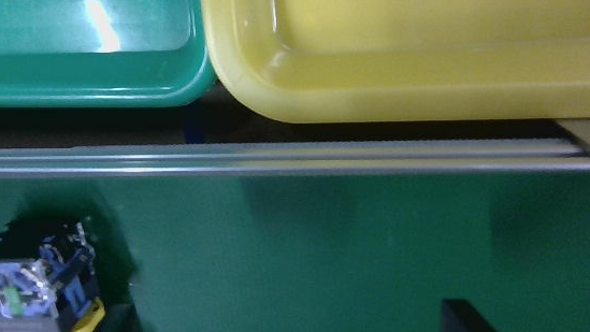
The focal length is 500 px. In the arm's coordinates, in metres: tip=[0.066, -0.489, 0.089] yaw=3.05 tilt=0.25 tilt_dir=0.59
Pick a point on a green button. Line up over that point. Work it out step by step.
Green button: at (14, 300)
Going straight down, the gripper lands at: (292, 276)
Gap right in the image: about -0.113 m
Gap up in the image: about -0.018 m
Image right, in the arm's axes = (cos(yaw), sin(yaw)) = (cos(3.05), sin(3.05)) = (-0.996, 0.091)
Image up, in the arm's axes = (-sin(yaw), cos(yaw)) = (-0.091, -0.996)
Move = gap right * image right + gap up * image up = -0.113 * (-0.996, 0.091) + (-0.018) * (-0.091, -0.996) = (0.114, 0.008) m
Goal = tip + move = (0.066, -0.489) + (0.114, 0.008) = (0.180, -0.481) m
Distance to move = sqrt(0.114^2 + 0.008^2) = 0.114 m
Lined up before the move (within 0.02 m)? 0.114 >= 0.02, so no
